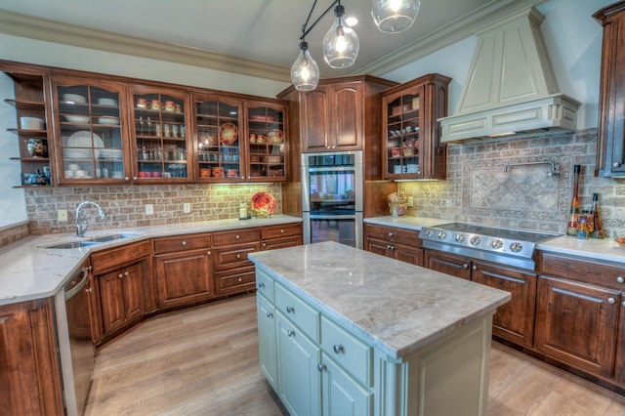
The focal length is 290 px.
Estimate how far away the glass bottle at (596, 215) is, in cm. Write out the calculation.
Edge pixels: (594, 192), (598, 238)
Physical size: about 36.1 cm
Apparent size = sqrt((598 - 594)^2 + (238 - 192)^2) = 46 px
Depth = focal length * physical size / apparent size = 290 * 36.1 / 46 = 227.6 cm
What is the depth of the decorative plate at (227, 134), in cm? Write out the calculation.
Edge pixels: (228, 122), (228, 145)
Physical size: about 30.4 cm
Apparent size = 145 - 122 = 23 px
Depth = focal length * physical size / apparent size = 290 * 30.4 / 23 = 383.3 cm
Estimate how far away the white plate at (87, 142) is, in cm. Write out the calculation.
Edge pixels: (66, 145), (104, 144)
Physical size: about 38.5 cm
Apparent size = sqrt((104 - 66)^2 + (145 - 144)^2) = 38 px
Depth = focal length * physical size / apparent size = 290 * 38.5 / 38 = 293.8 cm
